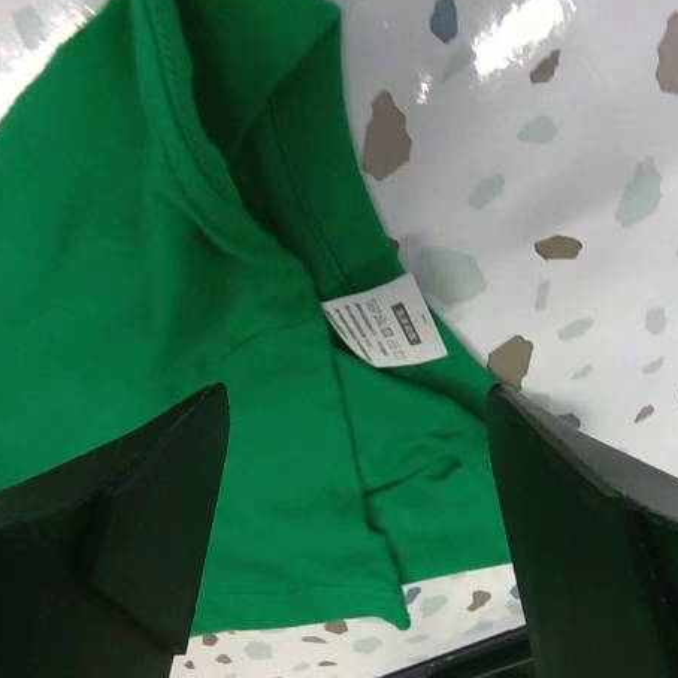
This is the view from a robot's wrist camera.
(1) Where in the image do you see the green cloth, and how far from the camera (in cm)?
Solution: [51, 320], 17 centimeters
